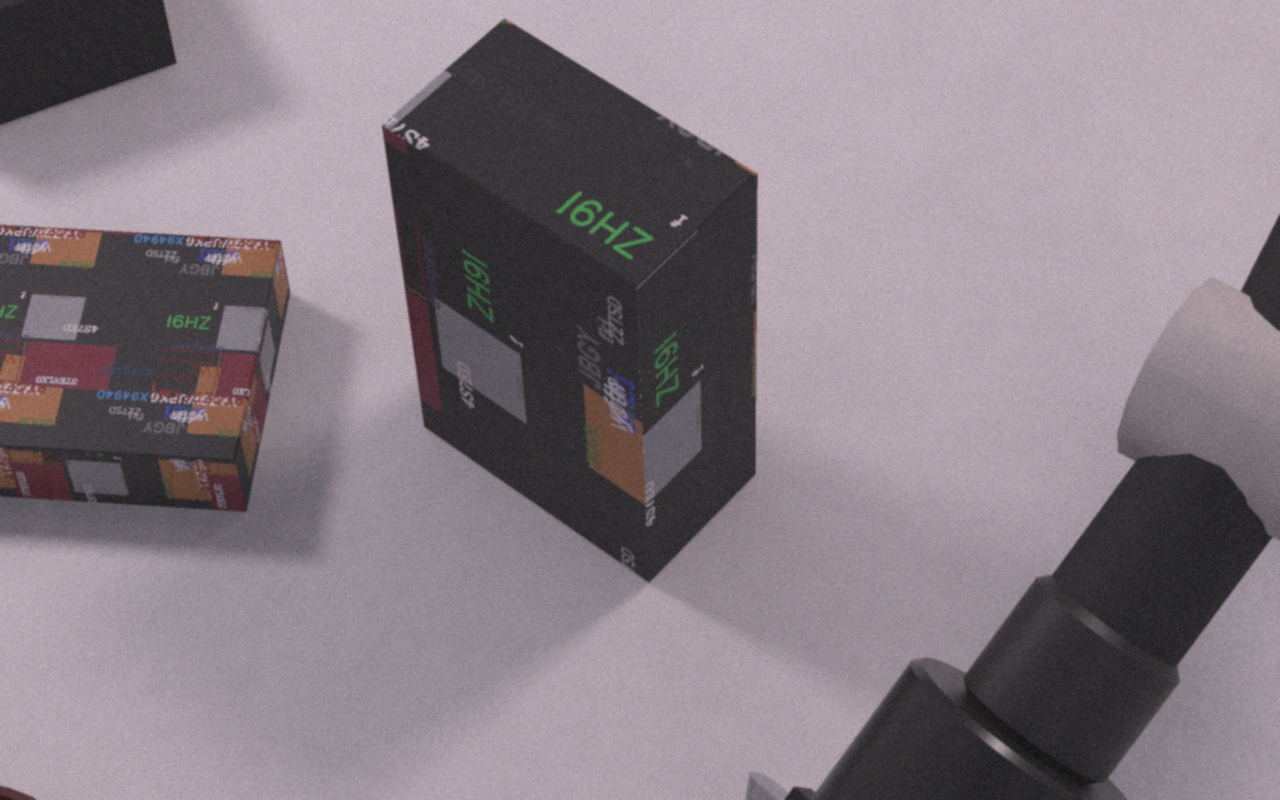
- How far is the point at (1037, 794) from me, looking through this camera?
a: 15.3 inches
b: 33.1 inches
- b
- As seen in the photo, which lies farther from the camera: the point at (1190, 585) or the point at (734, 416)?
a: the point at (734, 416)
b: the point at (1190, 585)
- a
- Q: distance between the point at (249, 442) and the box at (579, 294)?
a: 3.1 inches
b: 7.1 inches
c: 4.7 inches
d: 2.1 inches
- b
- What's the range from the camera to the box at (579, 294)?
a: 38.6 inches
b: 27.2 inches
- a
